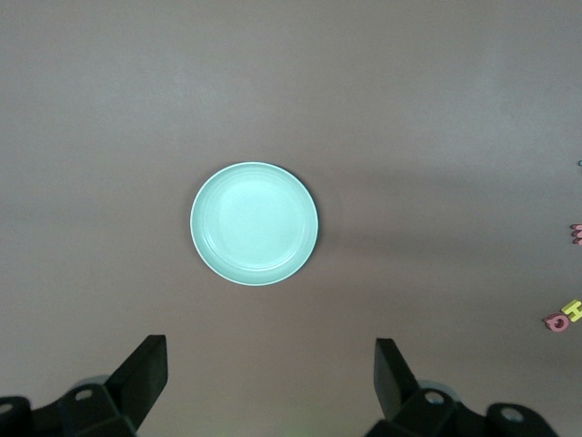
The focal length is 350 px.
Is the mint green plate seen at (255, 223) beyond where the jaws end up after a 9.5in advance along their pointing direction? Yes.
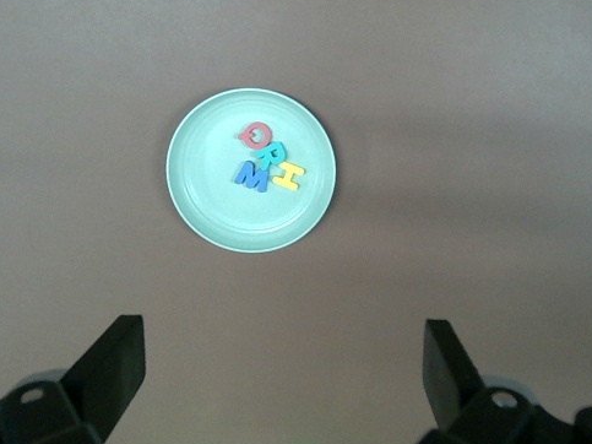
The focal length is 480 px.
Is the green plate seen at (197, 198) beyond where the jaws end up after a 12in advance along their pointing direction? Yes.
